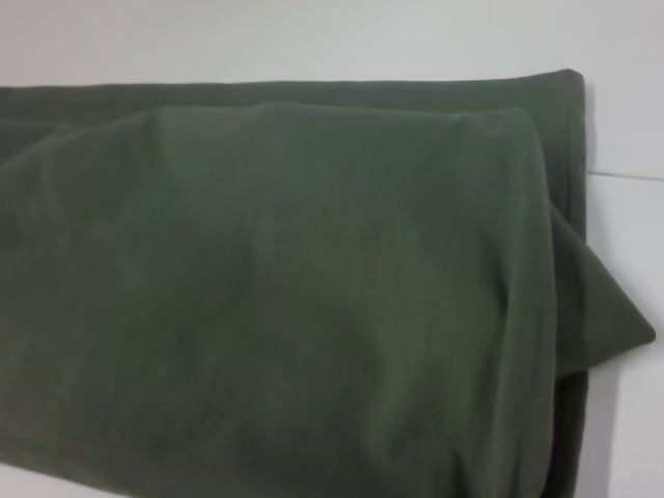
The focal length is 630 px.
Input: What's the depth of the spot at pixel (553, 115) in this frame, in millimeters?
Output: 324 mm
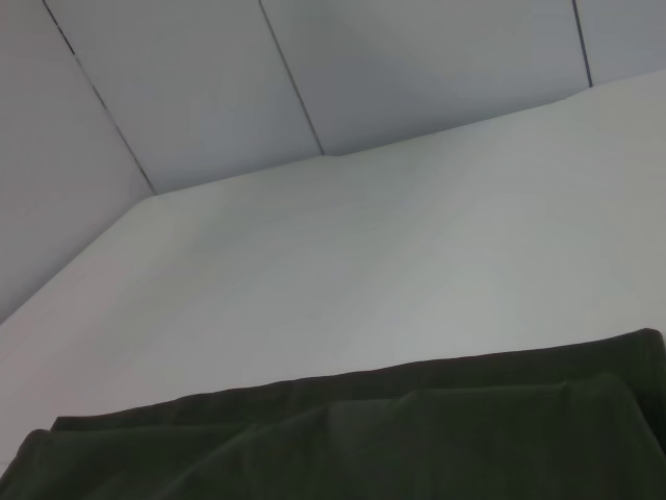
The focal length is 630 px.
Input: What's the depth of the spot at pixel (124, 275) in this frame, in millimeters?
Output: 880 mm
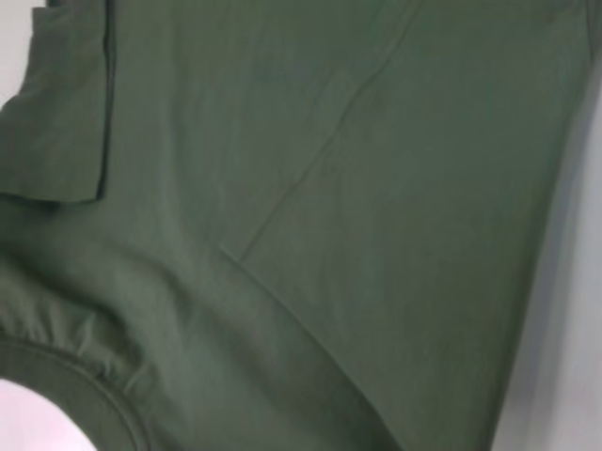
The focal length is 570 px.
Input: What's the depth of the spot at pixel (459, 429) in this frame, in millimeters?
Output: 228 mm
